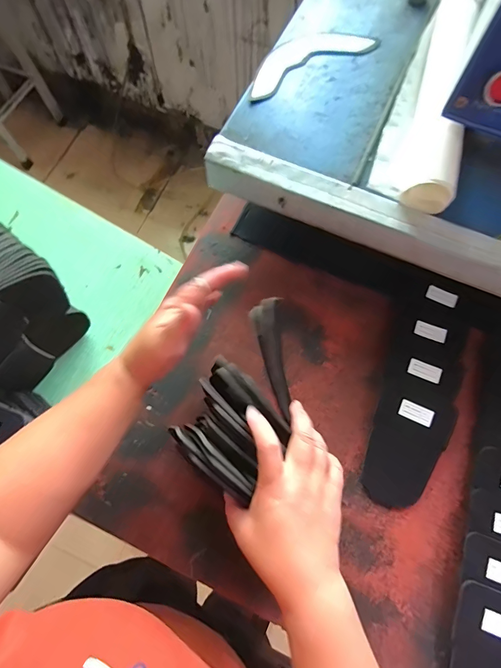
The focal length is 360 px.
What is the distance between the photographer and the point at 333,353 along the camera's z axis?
1.620ft

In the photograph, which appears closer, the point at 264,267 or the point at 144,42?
the point at 264,267

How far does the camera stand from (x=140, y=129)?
1.551m

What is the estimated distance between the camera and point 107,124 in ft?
4.973

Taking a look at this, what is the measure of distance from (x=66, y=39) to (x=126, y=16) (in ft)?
1.134

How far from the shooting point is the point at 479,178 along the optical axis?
0.420 meters

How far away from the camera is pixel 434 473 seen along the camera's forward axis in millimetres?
445

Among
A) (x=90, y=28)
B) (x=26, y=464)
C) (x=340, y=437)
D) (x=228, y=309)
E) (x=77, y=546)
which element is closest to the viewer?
(x=26, y=464)

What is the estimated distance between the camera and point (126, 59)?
1353mm

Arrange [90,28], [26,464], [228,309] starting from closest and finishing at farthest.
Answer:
[26,464] < [228,309] < [90,28]

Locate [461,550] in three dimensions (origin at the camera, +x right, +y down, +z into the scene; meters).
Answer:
(0.241, 0.247, 0.415)

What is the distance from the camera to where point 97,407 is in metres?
0.367

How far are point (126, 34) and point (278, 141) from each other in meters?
1.225

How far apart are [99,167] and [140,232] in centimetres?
33.1

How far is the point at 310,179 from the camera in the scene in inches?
17.00

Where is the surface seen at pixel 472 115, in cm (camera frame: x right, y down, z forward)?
(20.8, -20.5, 34.0)

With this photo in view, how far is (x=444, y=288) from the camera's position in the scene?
51.4 centimetres

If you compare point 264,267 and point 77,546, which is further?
point 77,546

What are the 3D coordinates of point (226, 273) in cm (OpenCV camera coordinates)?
(-2.6, -6.6, 39.6)

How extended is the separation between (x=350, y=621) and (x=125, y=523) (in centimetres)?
27.1

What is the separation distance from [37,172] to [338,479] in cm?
189.8

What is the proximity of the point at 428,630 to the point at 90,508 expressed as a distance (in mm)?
404

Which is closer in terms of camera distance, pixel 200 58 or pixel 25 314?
pixel 25 314
